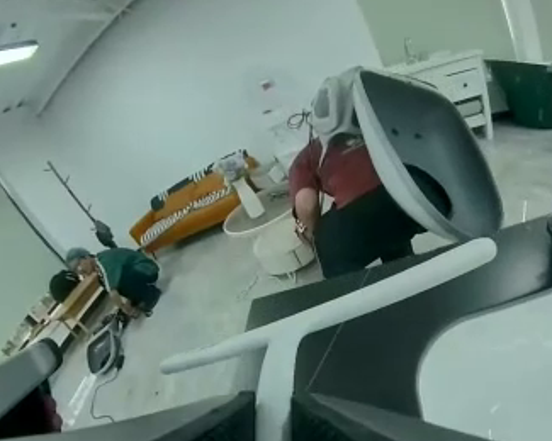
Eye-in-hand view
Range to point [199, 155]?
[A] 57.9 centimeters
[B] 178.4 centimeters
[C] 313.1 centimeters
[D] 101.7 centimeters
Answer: C
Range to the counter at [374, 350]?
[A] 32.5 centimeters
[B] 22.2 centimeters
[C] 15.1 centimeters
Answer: B
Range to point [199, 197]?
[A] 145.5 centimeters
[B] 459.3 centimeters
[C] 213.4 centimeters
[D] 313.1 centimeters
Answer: D
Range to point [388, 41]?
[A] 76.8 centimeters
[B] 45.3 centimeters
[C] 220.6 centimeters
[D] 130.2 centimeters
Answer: C
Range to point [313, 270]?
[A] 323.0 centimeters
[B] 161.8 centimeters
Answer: B
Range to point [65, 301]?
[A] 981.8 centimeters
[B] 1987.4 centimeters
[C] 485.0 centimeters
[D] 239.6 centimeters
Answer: D
